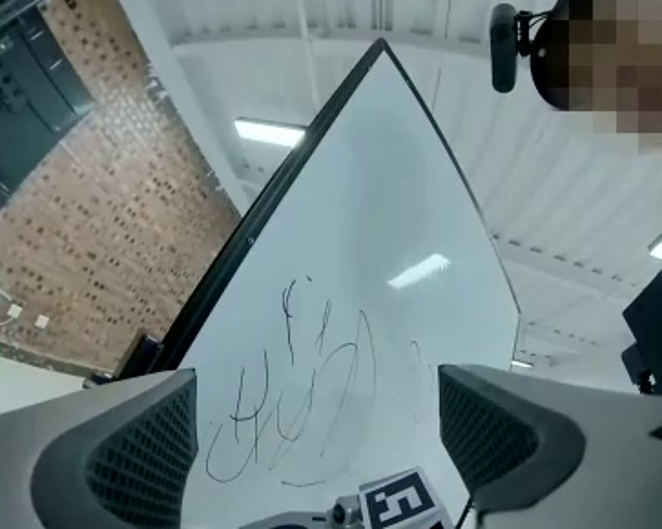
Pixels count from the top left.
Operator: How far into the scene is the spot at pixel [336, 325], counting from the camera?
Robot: approx. 32.5 centimetres
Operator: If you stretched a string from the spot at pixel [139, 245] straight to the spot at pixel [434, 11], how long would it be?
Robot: approx. 283.1 centimetres
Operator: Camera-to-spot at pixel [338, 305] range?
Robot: approx. 32.7 centimetres
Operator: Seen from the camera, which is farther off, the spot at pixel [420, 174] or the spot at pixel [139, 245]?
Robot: the spot at pixel [139, 245]
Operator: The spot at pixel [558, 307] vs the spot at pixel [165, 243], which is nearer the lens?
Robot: the spot at pixel [165, 243]
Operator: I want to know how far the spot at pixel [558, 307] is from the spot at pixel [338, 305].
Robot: approx. 403.9 centimetres
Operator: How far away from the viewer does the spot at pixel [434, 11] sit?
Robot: approx. 106.8 centimetres
